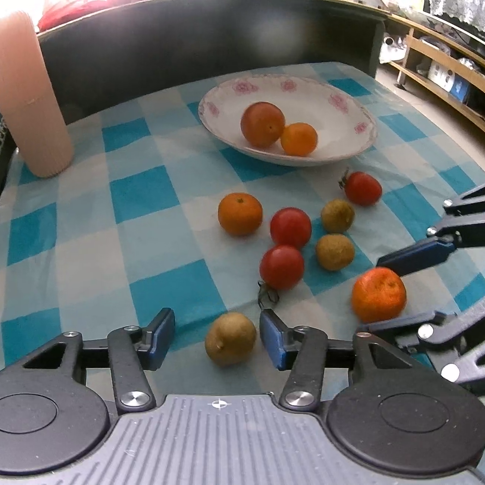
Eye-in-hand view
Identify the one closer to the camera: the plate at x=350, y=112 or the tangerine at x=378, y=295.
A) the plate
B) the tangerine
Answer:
B) the tangerine
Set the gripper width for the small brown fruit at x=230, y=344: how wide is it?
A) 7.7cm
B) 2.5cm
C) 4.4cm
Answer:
B) 2.5cm
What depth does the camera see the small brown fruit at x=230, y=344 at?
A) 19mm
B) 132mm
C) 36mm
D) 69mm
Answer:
B) 132mm
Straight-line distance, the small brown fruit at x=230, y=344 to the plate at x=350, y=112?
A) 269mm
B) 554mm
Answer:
A) 269mm
